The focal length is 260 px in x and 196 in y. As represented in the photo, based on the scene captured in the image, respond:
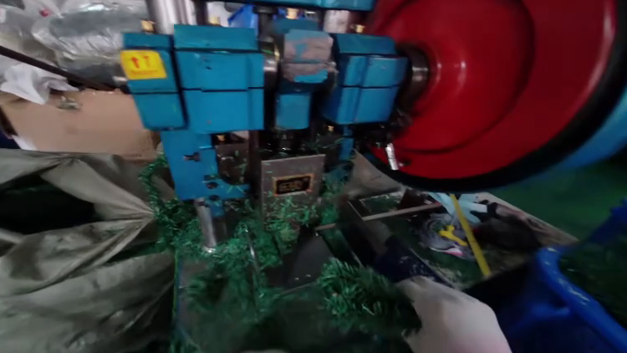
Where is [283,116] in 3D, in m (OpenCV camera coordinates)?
(-0.029, -0.078, 0.243)

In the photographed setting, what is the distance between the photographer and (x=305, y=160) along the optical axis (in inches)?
11.05

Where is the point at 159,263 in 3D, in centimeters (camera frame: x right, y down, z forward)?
(-37.8, 27.7, 67.0)

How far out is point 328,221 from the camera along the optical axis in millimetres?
589

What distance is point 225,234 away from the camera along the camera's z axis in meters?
0.505

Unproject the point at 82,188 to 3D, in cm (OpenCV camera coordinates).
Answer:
(-54.2, 3.7, 59.9)

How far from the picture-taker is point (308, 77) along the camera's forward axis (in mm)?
199

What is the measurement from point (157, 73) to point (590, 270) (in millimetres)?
677

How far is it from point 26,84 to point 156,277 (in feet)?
3.095

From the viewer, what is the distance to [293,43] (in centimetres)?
17.5

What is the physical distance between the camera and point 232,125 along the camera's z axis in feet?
0.658

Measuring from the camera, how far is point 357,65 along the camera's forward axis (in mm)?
204

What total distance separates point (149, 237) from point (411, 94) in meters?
0.676

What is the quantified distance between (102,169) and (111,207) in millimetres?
194

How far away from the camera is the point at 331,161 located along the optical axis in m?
0.352

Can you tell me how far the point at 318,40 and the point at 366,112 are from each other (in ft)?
0.309

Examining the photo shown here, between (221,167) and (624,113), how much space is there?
336 millimetres

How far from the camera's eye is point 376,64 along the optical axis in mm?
205
